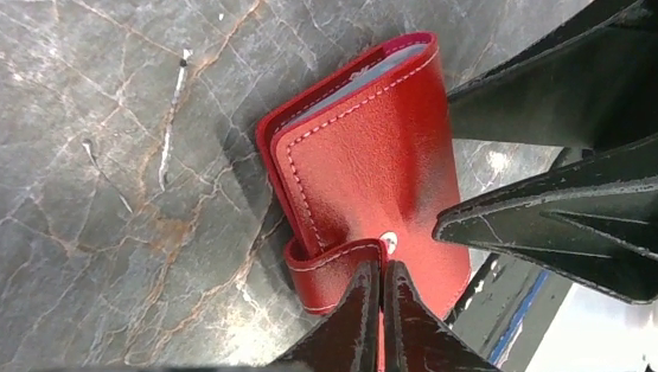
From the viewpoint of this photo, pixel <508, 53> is 25 centimeters away.
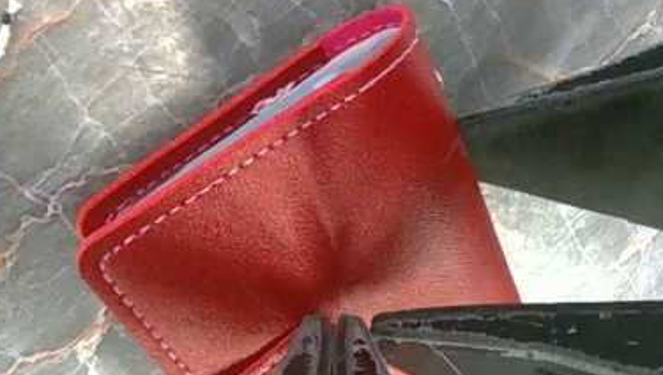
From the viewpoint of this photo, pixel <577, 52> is 19 centimeters away.
